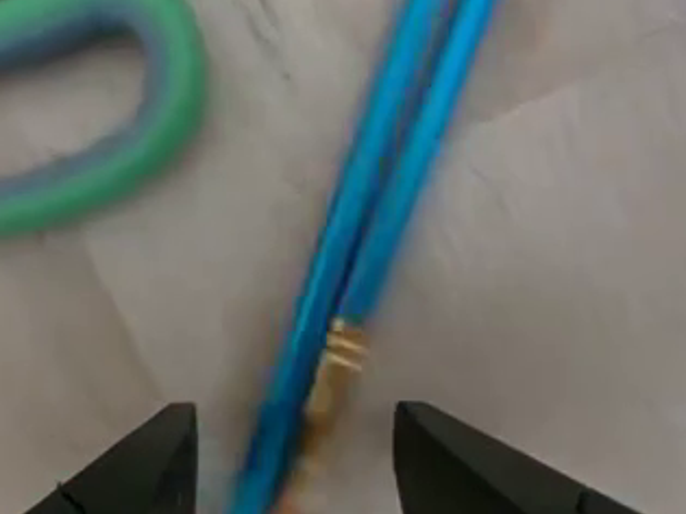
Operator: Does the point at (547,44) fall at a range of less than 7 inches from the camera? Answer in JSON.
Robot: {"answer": true}
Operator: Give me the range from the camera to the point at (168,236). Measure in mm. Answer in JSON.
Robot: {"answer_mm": 108}
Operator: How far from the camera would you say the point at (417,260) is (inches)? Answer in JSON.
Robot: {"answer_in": 4.4}
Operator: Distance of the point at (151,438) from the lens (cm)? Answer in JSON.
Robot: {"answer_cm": 8.5}
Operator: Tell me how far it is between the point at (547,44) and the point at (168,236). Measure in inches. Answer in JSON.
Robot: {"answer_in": 2.4}
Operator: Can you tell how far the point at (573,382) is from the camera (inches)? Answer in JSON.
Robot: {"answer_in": 4.5}
